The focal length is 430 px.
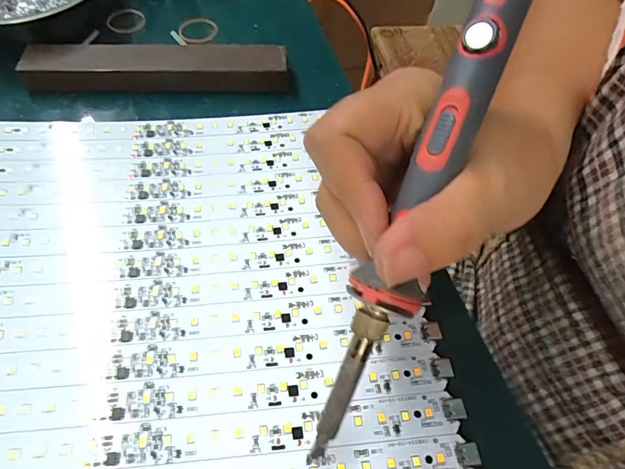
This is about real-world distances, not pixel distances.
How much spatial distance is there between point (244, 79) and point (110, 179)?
12.0 cm

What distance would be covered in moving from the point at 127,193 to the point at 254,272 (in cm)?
9.2

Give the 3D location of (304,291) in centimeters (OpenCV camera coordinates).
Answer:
(-0.4, 2.9, 21.7)

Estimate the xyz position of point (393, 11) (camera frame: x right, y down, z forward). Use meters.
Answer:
(0.191, -0.532, 1.042)

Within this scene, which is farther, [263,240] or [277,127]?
[277,127]

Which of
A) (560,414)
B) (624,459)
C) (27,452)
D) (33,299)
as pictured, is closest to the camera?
(27,452)

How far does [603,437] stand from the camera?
0.793 feet

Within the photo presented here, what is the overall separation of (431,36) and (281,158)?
63.7 cm

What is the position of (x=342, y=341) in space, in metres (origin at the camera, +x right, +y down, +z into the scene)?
(0.014, 0.050, 0.203)

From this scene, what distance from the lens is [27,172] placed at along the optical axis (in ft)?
0.801

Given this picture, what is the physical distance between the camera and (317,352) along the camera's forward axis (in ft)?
0.654

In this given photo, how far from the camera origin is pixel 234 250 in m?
0.228

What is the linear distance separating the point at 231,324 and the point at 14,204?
0.145 meters

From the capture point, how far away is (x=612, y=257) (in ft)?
0.652

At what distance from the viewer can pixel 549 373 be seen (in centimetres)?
26.1

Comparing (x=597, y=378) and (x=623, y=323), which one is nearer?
(x=623, y=323)

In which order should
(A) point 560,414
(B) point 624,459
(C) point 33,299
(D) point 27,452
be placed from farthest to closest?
1. (A) point 560,414
2. (B) point 624,459
3. (C) point 33,299
4. (D) point 27,452

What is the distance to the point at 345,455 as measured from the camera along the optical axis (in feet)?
0.576

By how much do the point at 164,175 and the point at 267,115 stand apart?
0.270 feet

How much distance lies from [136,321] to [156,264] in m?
0.032

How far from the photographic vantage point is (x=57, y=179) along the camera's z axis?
0.799ft

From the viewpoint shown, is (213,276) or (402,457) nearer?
(402,457)

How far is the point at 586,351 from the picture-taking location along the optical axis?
247mm
